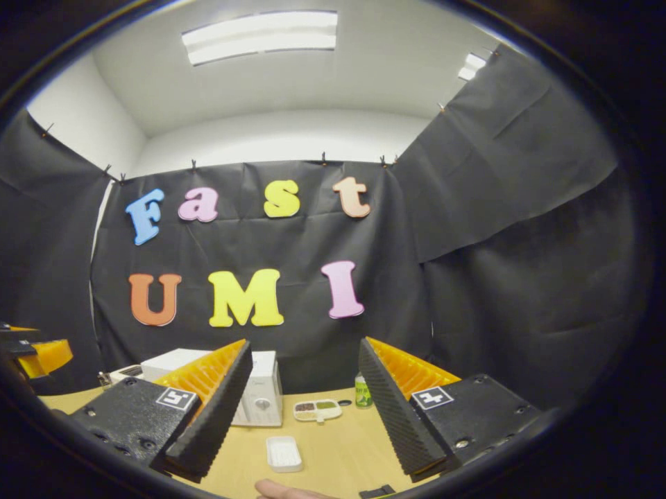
**How far is the bottle at <362, 391> to the microwave at <261, 395>, in centimetres? Use a full sentence.**
As the crow flies, the bottle at <362, 391> to the microwave at <261, 395> is 34.1 cm.

**How far is the point at <239, 326> to the food dish at <318, 409>, in centimetres? Use a full sentence.**
As the crow flies, the point at <239, 326> to the food dish at <318, 409> is 56.8 cm.

**How far is the point at <274, 100> to the point at <338, 207>, in centimetres? Use a full sentence.**
As the crow flies, the point at <274, 100> to the point at <338, 207> is 167.3 cm.

**How far is the point at <468, 283> to the point at <351, 170>, in centimetres? Use a full sentence.**
As the crow flies, the point at <468, 283> to the point at <351, 170> is 99.4 cm.

**How far is the point at <461, 164> to the point at <310, 189>, in centimetres? Use a full sentence.**
As the crow flies, the point at <461, 164> to the point at <310, 189> is 82.2 cm.

**Say the depth of the microwave at <261, 395>. Measure in centimetres. Use a full sentence.**
The range from the camera to the microwave at <261, 395> is 47.3 cm.

